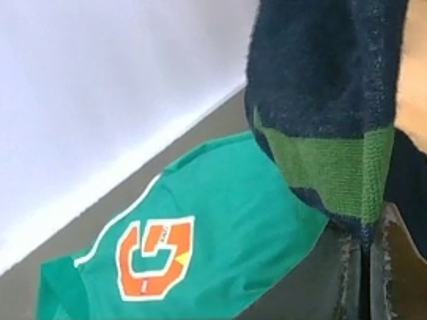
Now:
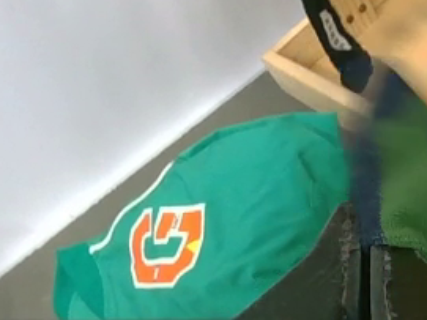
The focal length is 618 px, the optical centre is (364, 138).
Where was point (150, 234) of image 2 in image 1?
[138, 246]
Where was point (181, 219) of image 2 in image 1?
[170, 232]
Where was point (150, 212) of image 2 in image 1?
[137, 224]
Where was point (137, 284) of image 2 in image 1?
[125, 297]
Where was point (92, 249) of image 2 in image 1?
[76, 263]
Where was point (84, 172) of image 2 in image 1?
[65, 186]
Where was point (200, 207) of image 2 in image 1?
[189, 219]
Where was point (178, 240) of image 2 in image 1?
[167, 253]
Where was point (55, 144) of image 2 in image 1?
[37, 157]
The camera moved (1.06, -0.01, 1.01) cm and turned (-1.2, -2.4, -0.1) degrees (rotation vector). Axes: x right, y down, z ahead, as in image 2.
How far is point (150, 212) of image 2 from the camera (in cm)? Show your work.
Same point in image 1: (137, 224)
Lens distortion: small
Corrected for the turn = (137, 224) rotated by (1.2, 2.4, 0.1) degrees = (166, 209)
Disparity in x = 166 - 150 = 16 px
Pixels from centre = 166 - 364 = -198 px
Depth = (focal length × move right - pixels from centre × move ahead) / disparity = (618 × 1.06 - (-198) × 1.01) / 16 = (655.08 - (-199.98)) / 16 = 855.06 / 16 = 53.4 cm
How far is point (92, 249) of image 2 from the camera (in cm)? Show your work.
Same point in image 1: (76, 263)
Lens distortion: small
Corrected for the turn = (76, 263) rotated by (1.2, 2.4, 0.1) degrees = (108, 247)
Disparity in x = 108 - 92 = 16 px
Pixels from centre = 108 - 364 = -256 px
Depth = (focal length × move right - pixels from centre × move ahead) / disparity = (618 × 1.06 - (-256) × 1.01) / 16 = (655.08 - (-258.56)) / 16 = 913.64 / 16 = 57.1 cm
